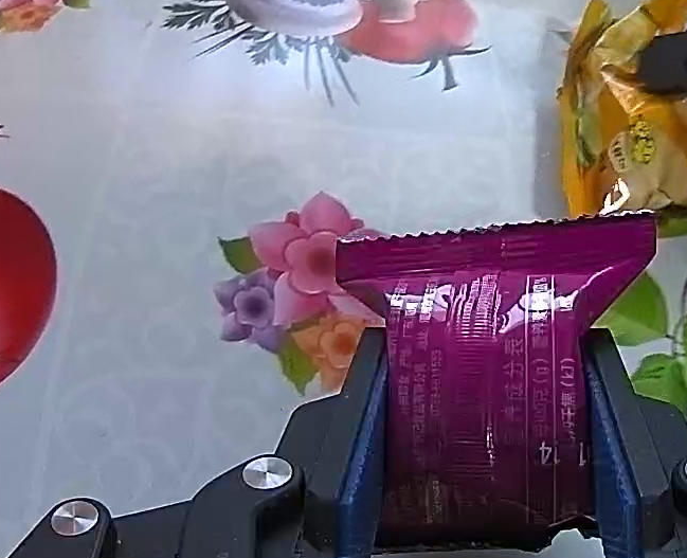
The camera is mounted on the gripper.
Q: Taking 9 centimetres as the threshold, is the tablecloth @ [145, 130] beyond it from the camera?
A: Yep
Q: I want to know how far the tablecloth @ [145, 130] is from the spot at pixel [536, 162]. Write numbers in words.
A: Twelve centimetres
Q: how far is the spot at pixel [423, 390] from the spot at pixel [376, 53] in real life
Write numbers in words.
A: Fifteen centimetres
Q: Please tell me the depth of the spot at pixel [423, 390] as seen from the camera. Write numbers in words.
A: Ten centimetres
Q: Depth of the spot at pixel [256, 82] from the viewer? Write numbers in words.
A: Twenty centimetres
Q: camera to the spot at pixel [7, 161] longer than camera to the spot at pixel [410, 407]?
A: Yep
Q: The spot at pixel [536, 162] is how far from the camera? Write numbers in words.
A: Twenty centimetres
